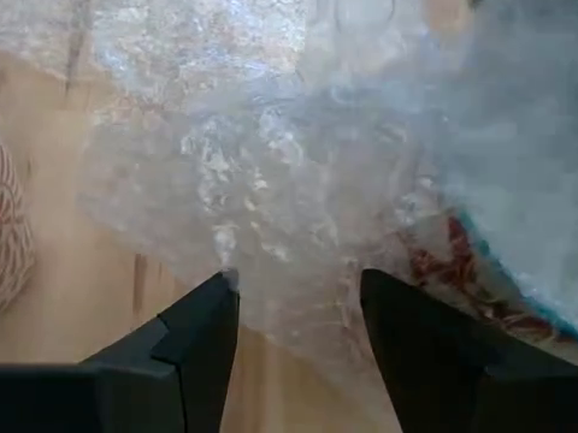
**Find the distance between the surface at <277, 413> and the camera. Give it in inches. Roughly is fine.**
Roughly 5 inches.

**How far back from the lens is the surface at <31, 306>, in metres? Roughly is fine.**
Depth: 0.13 metres.

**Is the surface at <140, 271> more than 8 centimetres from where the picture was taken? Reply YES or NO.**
YES

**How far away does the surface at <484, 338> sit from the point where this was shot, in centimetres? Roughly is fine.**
Close to 7 centimetres.

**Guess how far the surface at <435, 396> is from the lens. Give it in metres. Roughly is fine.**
Estimated at 0.07 metres.

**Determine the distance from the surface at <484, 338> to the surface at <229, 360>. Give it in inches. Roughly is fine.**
That's roughly 2 inches.

